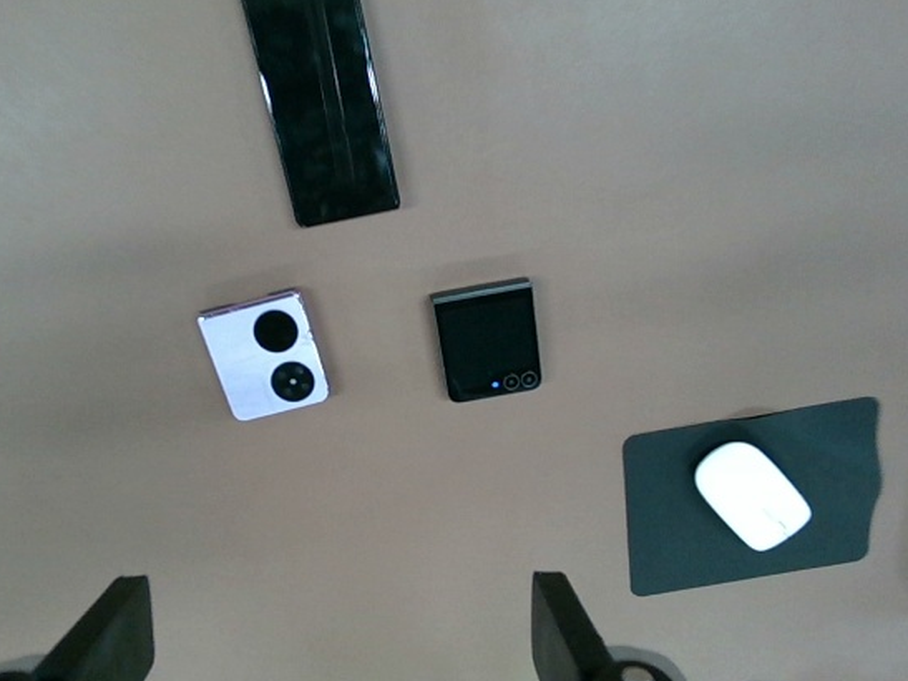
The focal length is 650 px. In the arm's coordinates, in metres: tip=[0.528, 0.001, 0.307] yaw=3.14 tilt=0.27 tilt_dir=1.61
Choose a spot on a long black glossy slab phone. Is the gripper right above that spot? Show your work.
Long black glossy slab phone: at (304, 7)
Spot straight below the gripper: (363, 276)
Error right in the picture ~ -0.030 m
Error up in the picture ~ 0.173 m
Picture right, in the arm's axes = (cos(yaw), sin(yaw)) = (cos(3.14), sin(3.14)) = (-1.000, 0.002)
Picture up, in the arm's axes = (-sin(yaw), cos(yaw)) = (-0.002, -1.000)
Move = error right * picture right + error up * picture up = -0.030 * (-1.000, 0.002) + 0.173 * (-0.002, -1.000) = (0.030, -0.173) m
Goal = tip + move = (0.528, 0.001) + (0.030, -0.173) = (0.558, -0.172) m
Length of the move = sqrt(0.030**2 + (-0.173)**2) = 0.176 m
Lined up (within 0.02 m)? 0.176 >= 0.02, so no
